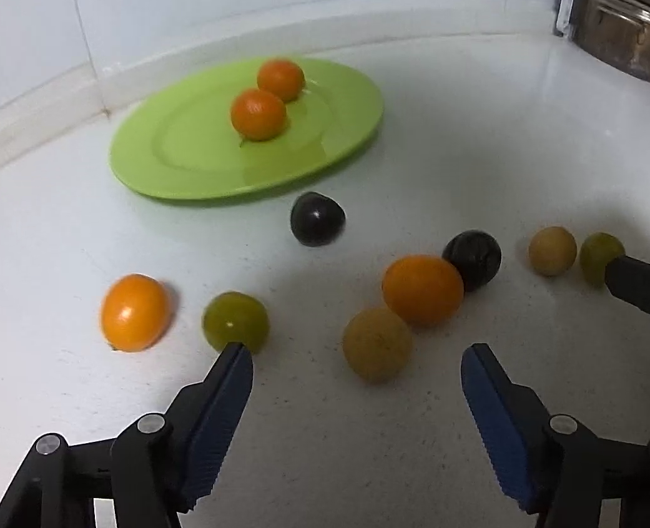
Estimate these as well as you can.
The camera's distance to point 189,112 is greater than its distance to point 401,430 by seven inches.
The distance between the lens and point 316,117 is eleven inches.
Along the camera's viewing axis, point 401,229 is eight inches out.
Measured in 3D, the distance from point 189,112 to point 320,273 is nine inches.
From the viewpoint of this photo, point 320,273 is eight inches away.
